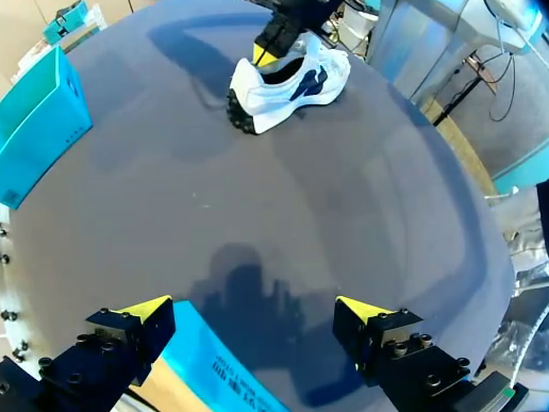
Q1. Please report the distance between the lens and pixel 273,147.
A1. Depth: 0.36 metres.

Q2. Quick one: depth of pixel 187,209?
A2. Approximately 0.31 metres.

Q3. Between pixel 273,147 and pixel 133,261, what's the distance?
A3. Around 0.28 metres, point to point.

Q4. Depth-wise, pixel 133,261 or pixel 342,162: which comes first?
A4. Pixel 133,261, it seems.

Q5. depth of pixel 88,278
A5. About 0.25 metres.

